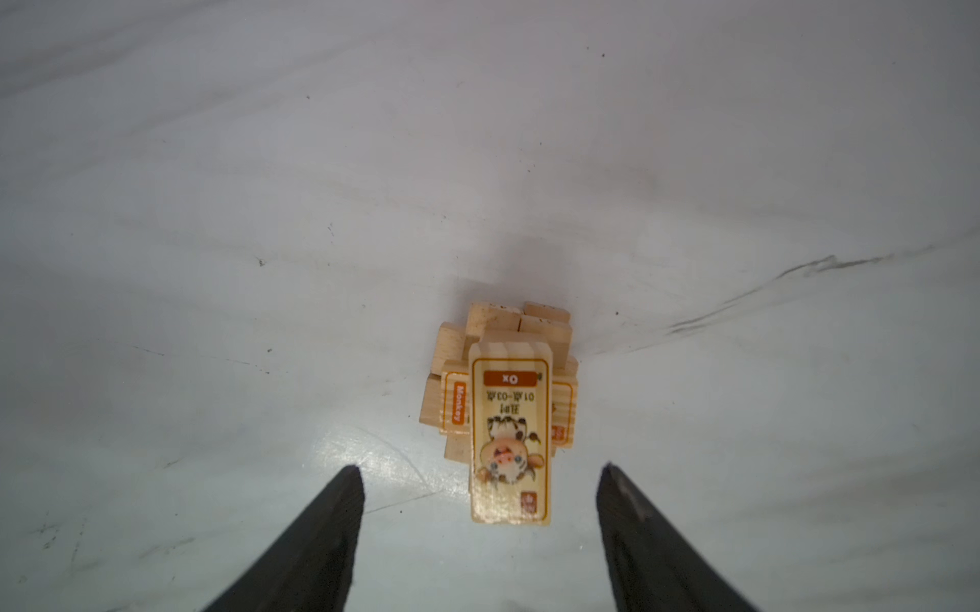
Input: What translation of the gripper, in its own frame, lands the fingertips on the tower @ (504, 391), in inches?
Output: 0.4 inches right; 0.1 inches up; 1.2 inches forward.
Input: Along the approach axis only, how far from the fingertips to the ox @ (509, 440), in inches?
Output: ~1.0 inches.
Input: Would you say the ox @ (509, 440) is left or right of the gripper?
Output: Right.
